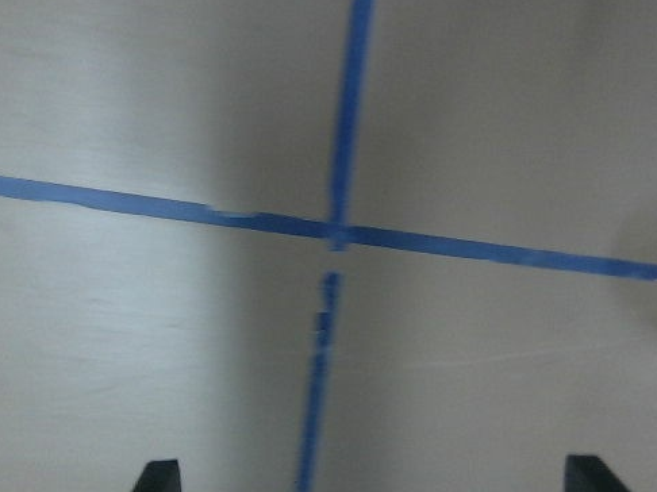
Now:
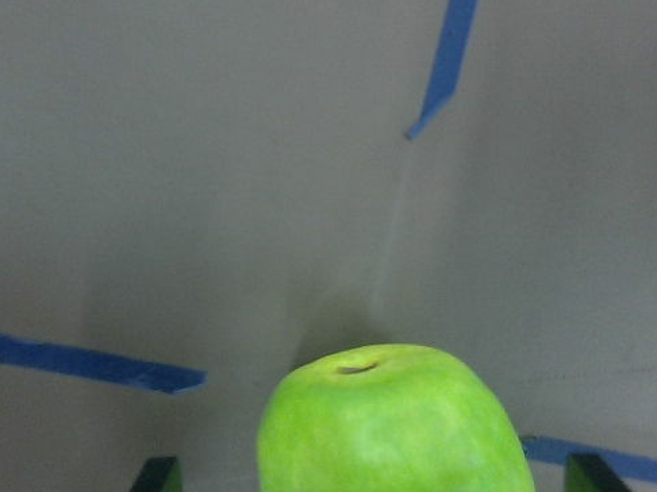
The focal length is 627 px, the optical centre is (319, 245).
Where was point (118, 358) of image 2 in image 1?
[623, 262]
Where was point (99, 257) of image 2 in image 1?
[621, 200]
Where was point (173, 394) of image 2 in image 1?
[654, 281]
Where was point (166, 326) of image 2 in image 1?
[656, 240]
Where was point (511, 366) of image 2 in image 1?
out of view
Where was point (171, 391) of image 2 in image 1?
[652, 280]
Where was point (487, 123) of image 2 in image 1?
out of view
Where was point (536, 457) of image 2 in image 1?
out of view
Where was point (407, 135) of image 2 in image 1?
out of view
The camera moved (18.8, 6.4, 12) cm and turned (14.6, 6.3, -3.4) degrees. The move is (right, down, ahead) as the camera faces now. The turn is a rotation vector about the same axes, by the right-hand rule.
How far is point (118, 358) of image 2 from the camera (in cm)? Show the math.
In image 1: (623, 262)
Lens distortion: small
With the camera's turn undone = (623, 262) rotated by (-14.6, -6.3, 3.4) degrees = (546, 438)
Shift in x = 546 - 118 = 428 px
Pixels from centre = 546 - 319 = 227 px
Depth = (focal length × move right - pixels from centre × move ahead) / shift = (627 × 18.8 - 227 × 12) / 428 = (11787.6 - 2724) / 428 = 9063.6 / 428 = 21.2 cm
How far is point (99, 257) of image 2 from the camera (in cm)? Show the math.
In image 1: (621, 200)
Lens distortion: small
With the camera's turn undone = (621, 200) rotated by (-14.6, -6.3, 3.4) degrees = (542, 375)
Shift in x = 542 - 99 = 443 px
Pixels from centre = 542 - 319 = 223 px
Depth = (focal length × move right - pixels from centre × move ahead) / shift = (627 × 18.8 - 223 × 12) / 443 = (11787.6 - 2676) / 443 = 9111.6 / 443 = 20.6 cm
